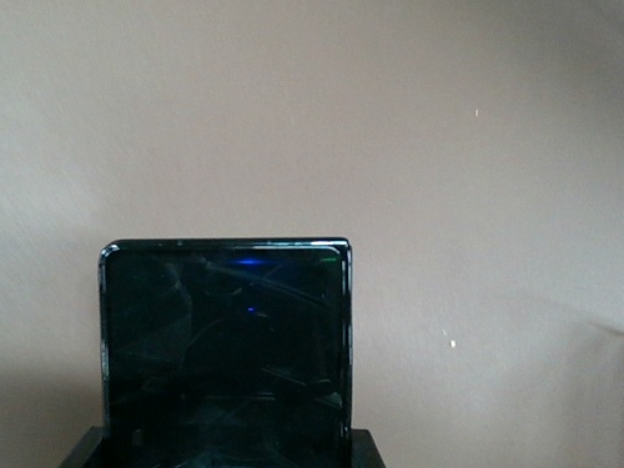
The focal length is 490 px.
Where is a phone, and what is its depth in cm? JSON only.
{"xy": [226, 335], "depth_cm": 13.1}
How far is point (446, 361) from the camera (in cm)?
25.7
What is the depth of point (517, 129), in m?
0.290
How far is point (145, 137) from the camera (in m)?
0.195
